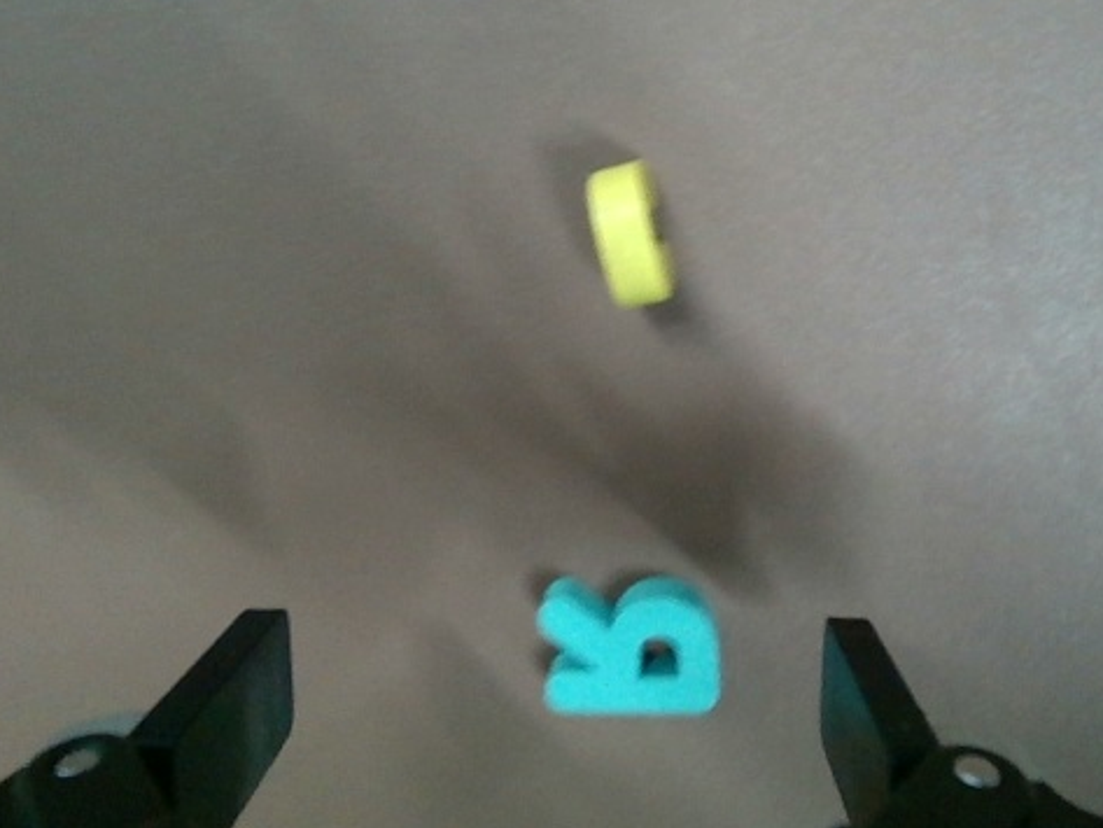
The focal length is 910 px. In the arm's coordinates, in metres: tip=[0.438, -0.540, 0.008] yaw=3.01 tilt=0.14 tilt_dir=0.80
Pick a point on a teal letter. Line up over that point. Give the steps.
Teal letter: at (630, 649)
Where the gripper would land: (567, 631)
Offset right in the picture ≈ 0.013 m
Offset up in the picture ≈ -0.003 m
Picture right, in the arm's axes = (cos(yaw), sin(yaw)) = (cos(3.01), sin(3.01)) = (-0.991, 0.131)
Picture up, in the arm's axes = (-sin(yaw), cos(yaw)) = (-0.131, -0.991)
Move = offset right × picture right + offset up × picture up = 0.013 × (-0.991, 0.131) + (-0.003) × (-0.131, -0.991) = (-0.012, 0.005) m
Target = tip + move = (0.438, -0.540) + (-0.012, 0.005) = (0.426, -0.535) m
Distance to move = √((-0.012)² + 0.005²) = 0.013 m
Already lined up (within 0.02 m)? 0.013 < 0.02, so yes
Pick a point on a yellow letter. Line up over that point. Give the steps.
Yellow letter: at (630, 234)
Where the gripper would land: (567, 631)
Offset right in the picture ≈ 0.015 m
Offset up in the picture ≈ 0.079 m
Picture right, in the arm's axes = (cos(yaw), sin(yaw)) = (cos(3.01), sin(3.01)) = (-0.991, 0.131)
Picture up, in the arm's axes = (-sin(yaw), cos(yaw)) = (-0.131, -0.991)
Move = offset right × picture right + offset up × picture up = 0.015 × (-0.991, 0.131) + 0.079 × (-0.131, -0.991) = (-0.025, -0.076) m
Target = tip + move = (0.438, -0.540) + (-0.025, -0.076) = (0.413, -0.616) m
Distance to move = √((-0.025)² + (-0.076)²) = 0.080 m
Already lined up (within 0.02 m)? 0.080 ≥ 0.02, so no
